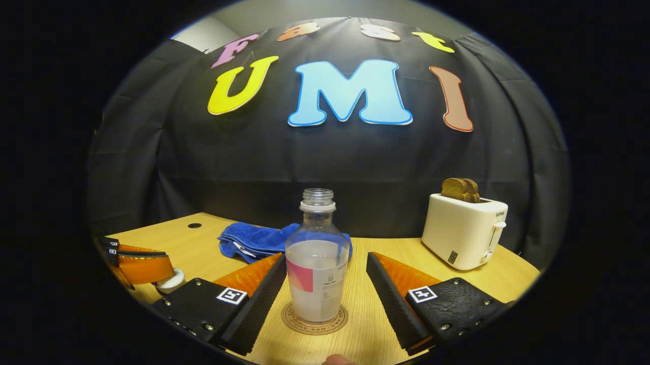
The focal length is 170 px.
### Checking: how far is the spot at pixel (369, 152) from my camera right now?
16.6 inches

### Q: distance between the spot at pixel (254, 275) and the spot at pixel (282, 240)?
10.0 inches

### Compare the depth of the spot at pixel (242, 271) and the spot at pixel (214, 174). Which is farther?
the spot at pixel (214, 174)

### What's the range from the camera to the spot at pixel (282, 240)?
13.3 inches

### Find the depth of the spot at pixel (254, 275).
3.8 inches

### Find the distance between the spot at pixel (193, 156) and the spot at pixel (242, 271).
29.3 inches

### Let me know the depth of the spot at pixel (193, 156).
22.1 inches

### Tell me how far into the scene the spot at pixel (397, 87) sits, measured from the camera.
15.1 inches

